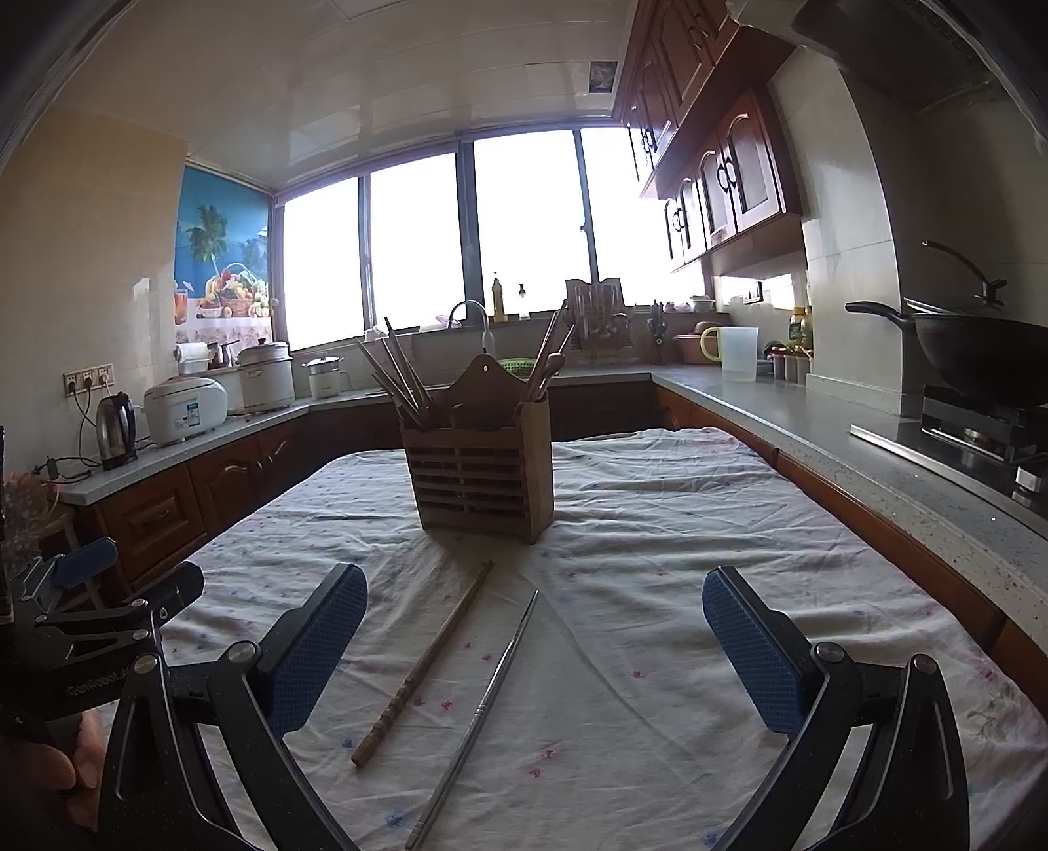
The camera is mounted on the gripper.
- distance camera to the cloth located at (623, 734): 16 centimeters
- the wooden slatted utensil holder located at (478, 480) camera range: 37 centimeters
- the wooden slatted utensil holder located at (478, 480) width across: 15 centimeters
